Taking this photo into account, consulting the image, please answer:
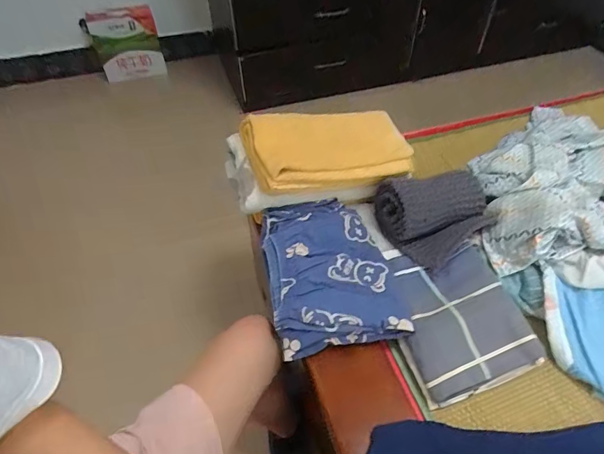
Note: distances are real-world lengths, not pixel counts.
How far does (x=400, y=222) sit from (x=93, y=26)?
143.9cm

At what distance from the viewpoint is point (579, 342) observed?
0.640 m

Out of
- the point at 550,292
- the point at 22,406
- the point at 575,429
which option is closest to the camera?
the point at 22,406

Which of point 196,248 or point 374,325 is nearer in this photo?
point 374,325

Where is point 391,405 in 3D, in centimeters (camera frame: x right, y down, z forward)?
(13.2, 26.4, 61.2)

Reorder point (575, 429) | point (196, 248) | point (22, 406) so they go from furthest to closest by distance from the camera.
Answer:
point (196, 248) > point (575, 429) > point (22, 406)

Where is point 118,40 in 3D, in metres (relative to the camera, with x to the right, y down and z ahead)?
(-0.717, -0.733, 1.705)

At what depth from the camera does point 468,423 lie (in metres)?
0.598

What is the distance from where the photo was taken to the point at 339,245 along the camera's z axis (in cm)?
73.8

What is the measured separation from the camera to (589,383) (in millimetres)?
618

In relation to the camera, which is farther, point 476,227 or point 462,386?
point 476,227

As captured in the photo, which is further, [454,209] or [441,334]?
[454,209]

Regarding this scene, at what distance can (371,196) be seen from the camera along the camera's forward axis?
82.2 centimetres

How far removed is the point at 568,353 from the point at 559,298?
8.7cm

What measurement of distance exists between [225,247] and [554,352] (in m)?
1.039

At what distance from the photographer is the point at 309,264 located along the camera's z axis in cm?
69.5

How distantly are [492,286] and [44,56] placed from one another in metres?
1.860

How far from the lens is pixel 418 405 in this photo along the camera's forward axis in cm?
60.6

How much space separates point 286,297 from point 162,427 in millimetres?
240

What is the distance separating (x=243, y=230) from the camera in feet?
4.500

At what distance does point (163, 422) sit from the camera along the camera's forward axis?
0.533 metres

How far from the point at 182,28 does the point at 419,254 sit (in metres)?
1.259

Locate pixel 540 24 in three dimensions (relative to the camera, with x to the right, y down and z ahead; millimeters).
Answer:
(1223, -1032, 2098)
